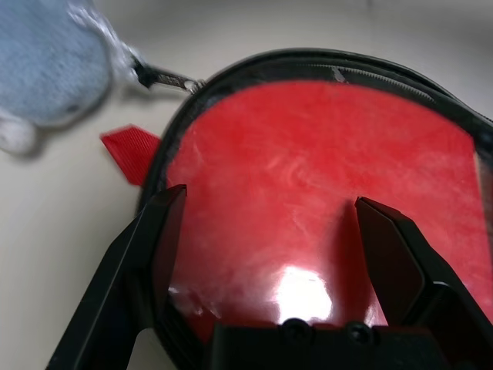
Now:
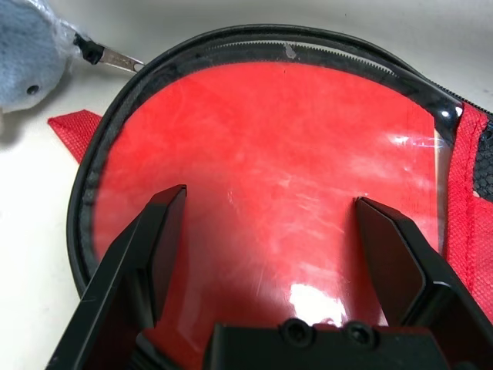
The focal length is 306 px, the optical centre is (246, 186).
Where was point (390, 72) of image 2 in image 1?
[427, 96]
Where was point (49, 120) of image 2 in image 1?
[103, 137]
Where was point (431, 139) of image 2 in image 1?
[470, 159]
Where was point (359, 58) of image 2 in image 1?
[398, 84]
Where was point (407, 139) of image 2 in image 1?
[451, 160]
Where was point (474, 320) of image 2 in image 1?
on the gripper
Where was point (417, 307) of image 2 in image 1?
on the gripper
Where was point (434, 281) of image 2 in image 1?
on the gripper
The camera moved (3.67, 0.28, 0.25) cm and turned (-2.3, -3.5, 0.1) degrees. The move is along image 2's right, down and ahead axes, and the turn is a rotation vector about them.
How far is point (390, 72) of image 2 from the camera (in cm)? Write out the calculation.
Same point in image 1: (427, 96)
Lens distortion: small
Without the rotation = (427, 96) rotated by (2.3, 3.5, -0.1) degrees = (456, 78)
Shift in x = 456 − 390 = 66 px
Pixels from centre = 456 − 246 = 210 px
Depth = (focal length × move right − pixels from centre × move ahead) ÷ shift = (306 × 3.67 − 210 × 0.25) ÷ 66 = (1123.02 − 52.5) ÷ 66 = 1070.52 ÷ 66 = 16.2 cm
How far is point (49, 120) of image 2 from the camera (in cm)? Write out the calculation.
Same point in image 1: (103, 137)
Lens distortion: small
Without the rotation = (103, 137) rotated by (2.3, 3.5, -0.1) degrees = (124, 126)
Shift in x = 124 − 49 = 75 px
Pixels from centre = 124 − 246 = -122 px
Depth = (focal length × move right − pixels from centre × move ahead) ÷ shift = (306 × 3.67 − (-122) × 0.25) ÷ 75 = (1123.02 − (-30.5)) ÷ 75 = 1153.52 ÷ 75 = 15.4 cm
